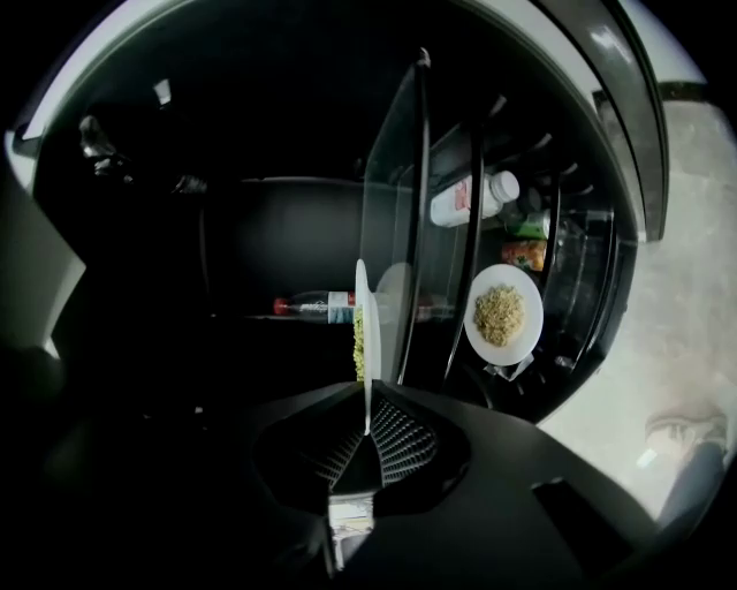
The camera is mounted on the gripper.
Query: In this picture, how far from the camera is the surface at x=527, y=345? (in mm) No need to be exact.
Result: 178
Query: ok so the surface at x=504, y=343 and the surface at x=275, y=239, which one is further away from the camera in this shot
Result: surface at x=275, y=239
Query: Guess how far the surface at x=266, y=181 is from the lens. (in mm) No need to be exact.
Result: 263
